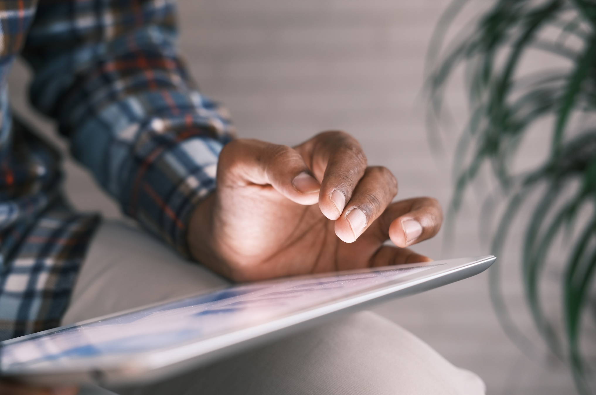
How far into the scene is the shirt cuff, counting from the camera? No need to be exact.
around 428 mm
